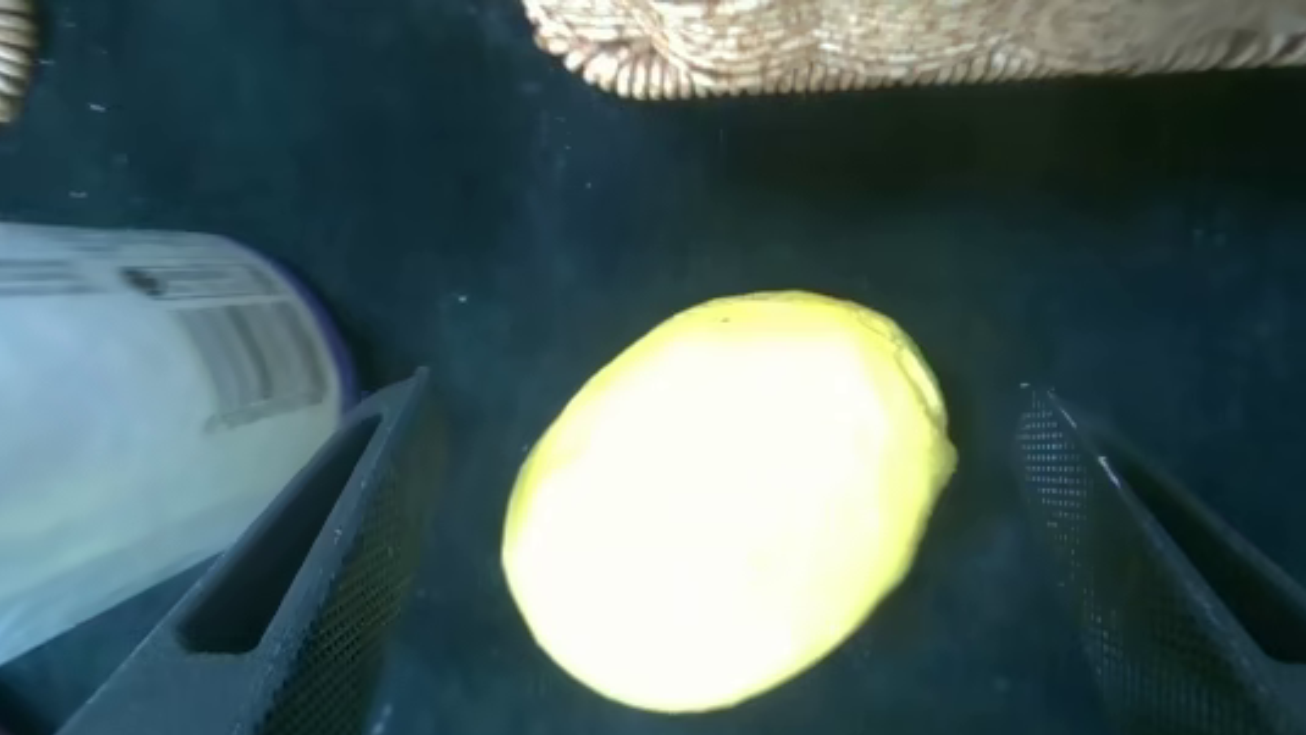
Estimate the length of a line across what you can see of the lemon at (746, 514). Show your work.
Real size ≈ 5.8 cm
Edges: (600, 368), (857, 625)
Size in pixels = √((857 - 600)² + (625 - 368)²) = 363 px
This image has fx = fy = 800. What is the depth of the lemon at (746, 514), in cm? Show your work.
Distance = focal length × real size / size in pixels = 800 × 5.8 / 363 = 12.8 cm
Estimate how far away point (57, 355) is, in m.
0.101
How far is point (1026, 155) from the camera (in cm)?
14.4
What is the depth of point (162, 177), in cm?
16.6
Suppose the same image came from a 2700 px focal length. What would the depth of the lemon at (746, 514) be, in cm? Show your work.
Distance = focal length × real size / size in pixels = 2700 × 5.8 / 363 = 43.1 cm
